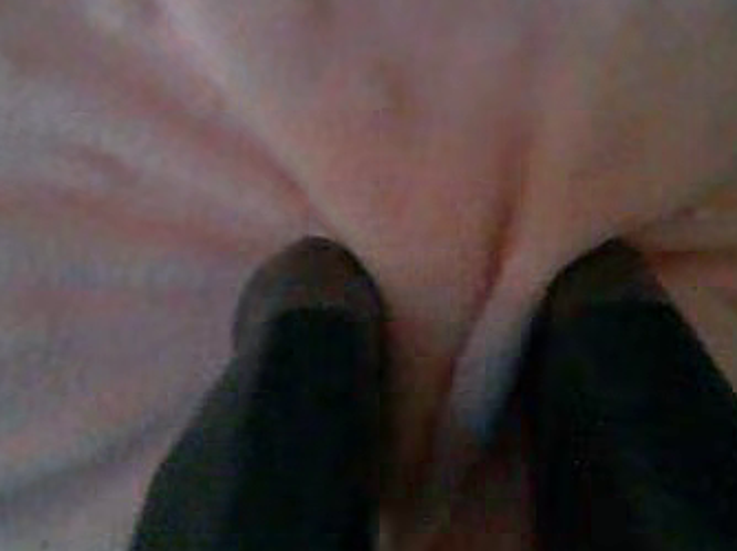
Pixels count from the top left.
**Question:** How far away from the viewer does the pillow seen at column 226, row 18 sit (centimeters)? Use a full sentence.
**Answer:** The depth of the pillow seen at column 226, row 18 is 10.5cm.

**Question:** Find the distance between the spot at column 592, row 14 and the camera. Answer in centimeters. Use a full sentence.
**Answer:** Along the camera's viewing axis, the spot at column 592, row 14 is 10.2cm out.

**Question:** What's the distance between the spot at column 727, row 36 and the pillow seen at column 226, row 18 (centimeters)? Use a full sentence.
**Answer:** The straight-line distance between the spot at column 727, row 36 and the pillow seen at column 226, row 18 is 6.4cm.

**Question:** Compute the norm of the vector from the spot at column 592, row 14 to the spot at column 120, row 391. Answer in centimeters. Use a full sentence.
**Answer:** The Euclidean distance from the spot at column 592, row 14 to the spot at column 120, row 391 measures 6.9cm.

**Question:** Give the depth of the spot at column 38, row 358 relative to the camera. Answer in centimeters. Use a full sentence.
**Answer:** The distance from the camera to the spot at column 38, row 358 is 9.8cm.

